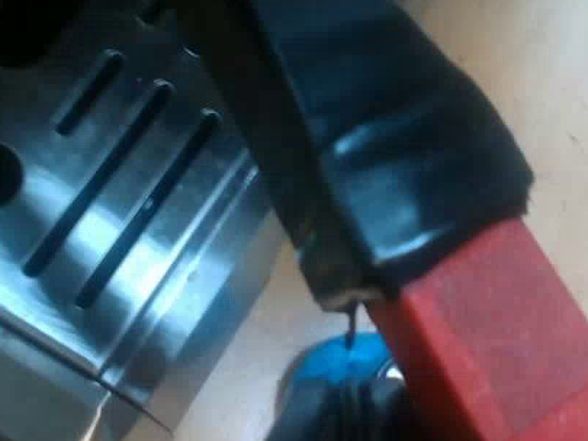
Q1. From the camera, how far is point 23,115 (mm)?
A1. 244 mm, roughly.

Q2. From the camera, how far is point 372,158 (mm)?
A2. 97 mm, roughly.

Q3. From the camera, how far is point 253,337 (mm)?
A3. 289 mm, roughly.

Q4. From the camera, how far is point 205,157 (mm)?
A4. 249 mm, roughly.

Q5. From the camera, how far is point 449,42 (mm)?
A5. 335 mm, roughly.

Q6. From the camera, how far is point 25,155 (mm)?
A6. 240 mm, roughly.

